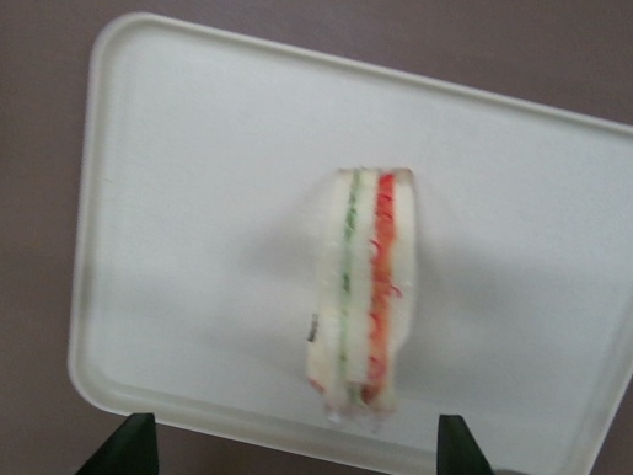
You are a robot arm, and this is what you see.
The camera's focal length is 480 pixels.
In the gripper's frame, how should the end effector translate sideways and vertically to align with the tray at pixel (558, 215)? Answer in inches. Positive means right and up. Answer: (6.0, 2.4)
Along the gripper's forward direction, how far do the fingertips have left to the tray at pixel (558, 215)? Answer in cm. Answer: 14.8
